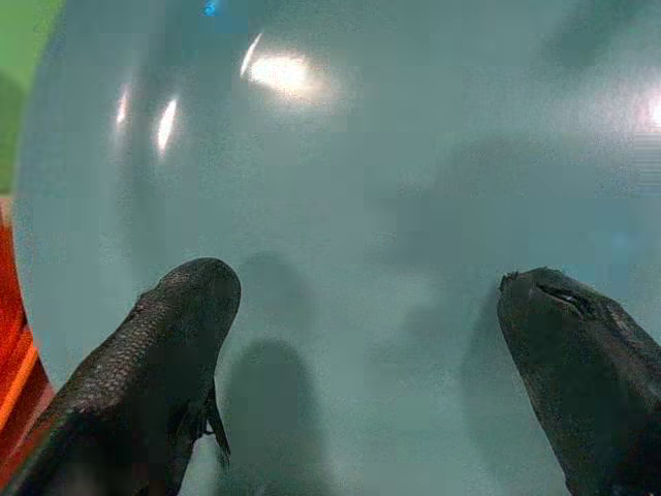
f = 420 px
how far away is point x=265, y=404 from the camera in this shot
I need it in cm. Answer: 11.0 cm
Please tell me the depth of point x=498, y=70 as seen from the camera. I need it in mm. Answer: 112 mm
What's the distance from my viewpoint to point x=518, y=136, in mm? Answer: 109 mm
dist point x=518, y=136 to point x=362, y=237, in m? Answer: 0.049 m
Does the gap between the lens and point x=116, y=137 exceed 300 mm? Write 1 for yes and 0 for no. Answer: 0
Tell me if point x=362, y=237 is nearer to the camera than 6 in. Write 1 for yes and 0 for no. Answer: 1
